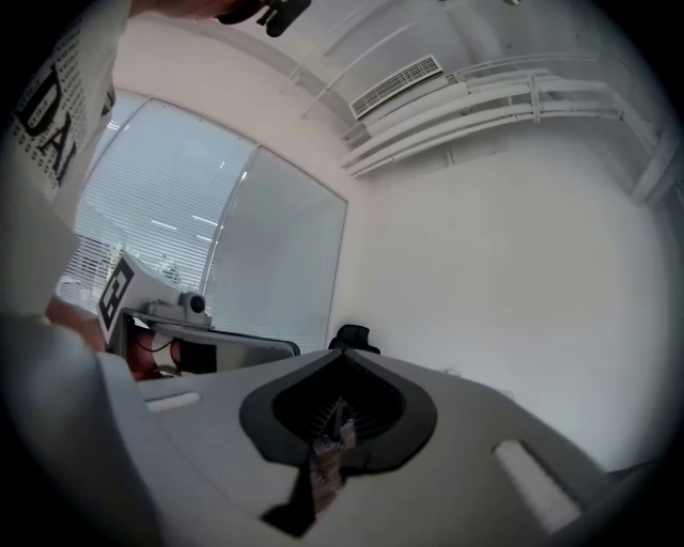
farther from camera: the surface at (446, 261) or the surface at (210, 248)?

The surface at (446, 261).

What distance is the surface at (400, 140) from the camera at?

1.32 meters.

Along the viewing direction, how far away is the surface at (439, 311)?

1.16 meters.

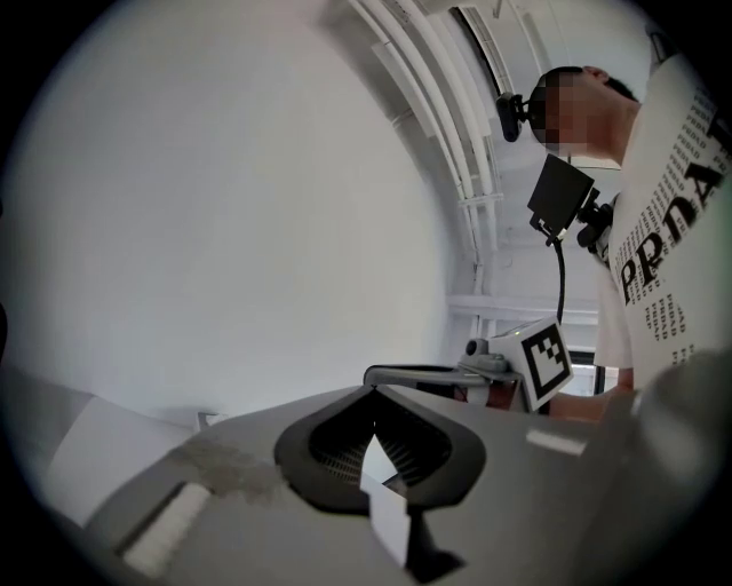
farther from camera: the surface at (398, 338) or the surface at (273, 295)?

The surface at (398, 338).

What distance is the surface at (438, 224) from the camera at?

1.59 meters.

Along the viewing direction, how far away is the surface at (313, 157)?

0.58 meters.

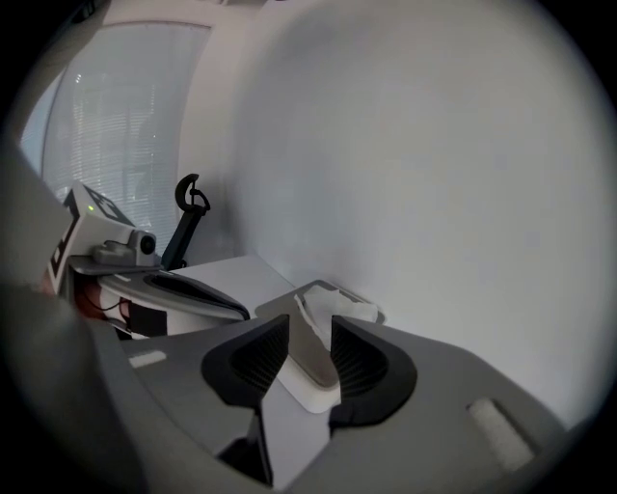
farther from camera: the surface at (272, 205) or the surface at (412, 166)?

The surface at (272, 205).

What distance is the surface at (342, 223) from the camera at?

0.21 meters.

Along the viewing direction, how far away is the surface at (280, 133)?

0.30 meters.

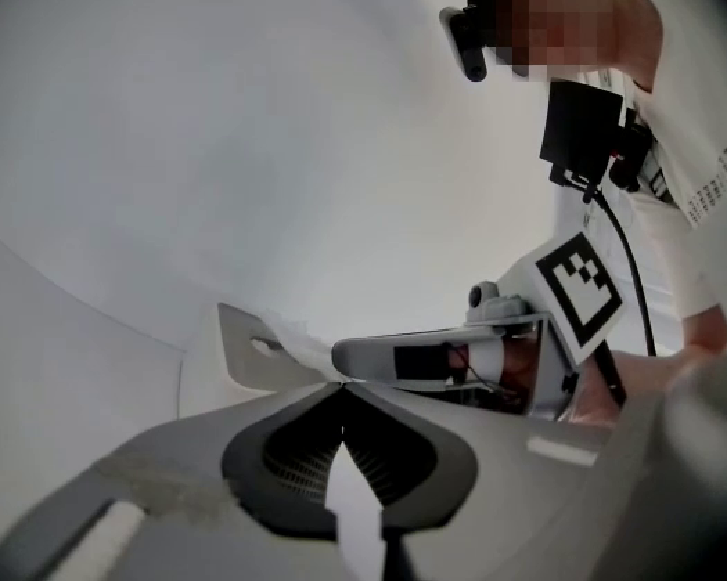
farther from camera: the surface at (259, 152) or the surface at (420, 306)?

The surface at (420, 306).

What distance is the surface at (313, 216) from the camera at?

0.23 meters.

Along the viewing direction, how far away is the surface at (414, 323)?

0.42 meters.

